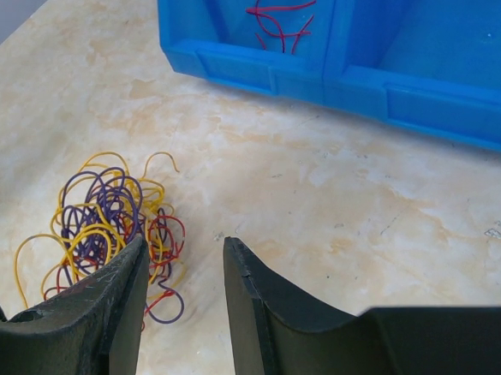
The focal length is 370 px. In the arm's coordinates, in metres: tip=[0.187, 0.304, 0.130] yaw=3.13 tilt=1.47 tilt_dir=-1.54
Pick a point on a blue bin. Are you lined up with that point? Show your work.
Blue bin: at (430, 57)
Going straight down, the gripper lands at: (253, 319)
Gap right in the image ≈ 0.160 m
Gap up in the image ≈ 0.180 m
Image right, in the arm's axes = (cos(yaw), sin(yaw)) = (cos(3.13), sin(3.13)) = (-1.000, 0.012)
Image up, in the arm's axes = (-sin(yaw), cos(yaw)) = (-0.012, -1.000)
Move = gap right * image right + gap up * image up = 0.160 * (-1.000, 0.012) + 0.180 * (-0.012, -1.000) = (-0.162, -0.178) m
New position = tip + move = (0.187, 0.304) + (-0.162, -0.178) = (0.025, 0.126) m
Distance to move = sqrt((-0.162)^2 + (-0.178)^2) = 0.241 m
Lined up (within 0.02 m)? 0.241 >= 0.02, so no
